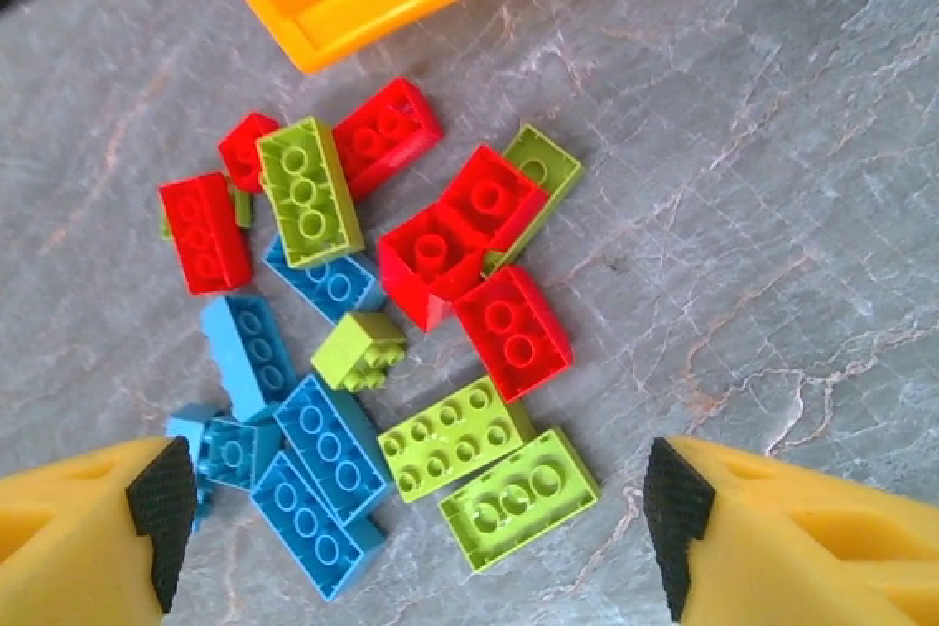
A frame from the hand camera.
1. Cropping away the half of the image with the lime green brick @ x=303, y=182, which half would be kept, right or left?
right
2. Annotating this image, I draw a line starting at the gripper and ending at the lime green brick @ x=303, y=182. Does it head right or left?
left
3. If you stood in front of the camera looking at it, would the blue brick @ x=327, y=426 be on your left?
no
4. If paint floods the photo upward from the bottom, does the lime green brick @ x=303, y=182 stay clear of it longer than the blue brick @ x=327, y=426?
yes
